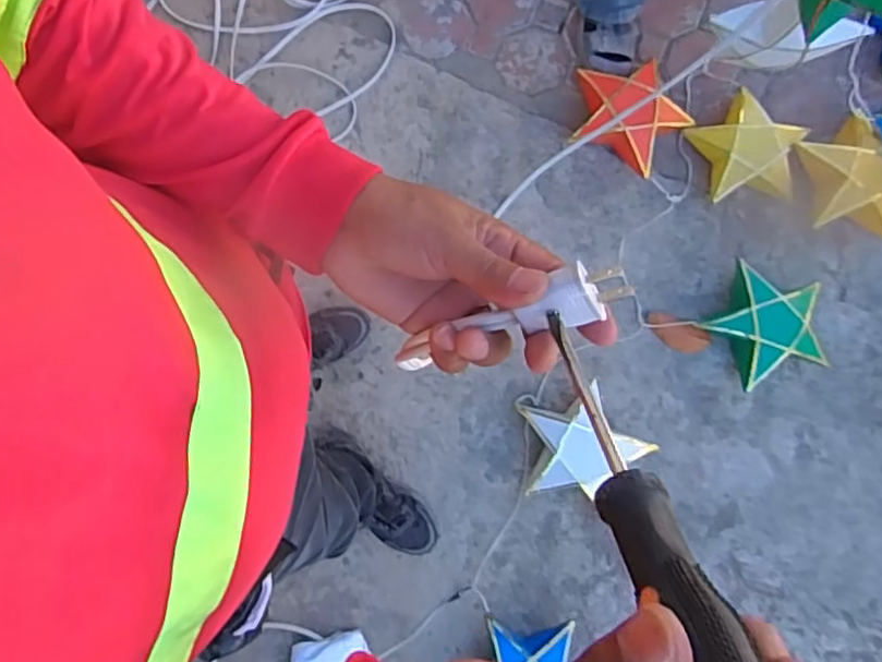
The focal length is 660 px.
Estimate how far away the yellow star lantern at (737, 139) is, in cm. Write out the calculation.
Edges: (683, 133), (806, 133)
Physical span ≈ 26.2 cm
Span in pixels = 806 - 683 = 123 px
Depth = focal length × physical span / span in pixels = 660 × 26.2 / 123 = 140.6 cm
